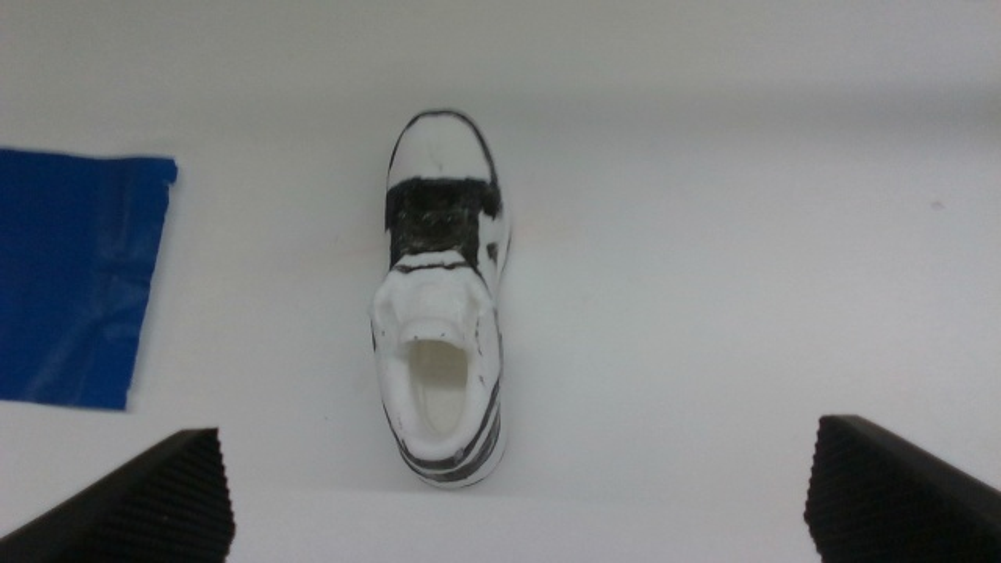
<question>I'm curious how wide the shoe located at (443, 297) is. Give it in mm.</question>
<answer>roughly 46 millimeters</answer>
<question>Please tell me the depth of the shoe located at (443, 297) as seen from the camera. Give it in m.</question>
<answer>roughly 0.258 meters</answer>
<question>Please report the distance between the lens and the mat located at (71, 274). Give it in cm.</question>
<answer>roughly 35.2 centimeters</answer>
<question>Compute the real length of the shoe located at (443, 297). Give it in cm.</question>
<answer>roughly 16.5 centimeters</answer>
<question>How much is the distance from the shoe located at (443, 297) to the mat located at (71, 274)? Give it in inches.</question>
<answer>roughly 8.4 inches</answer>
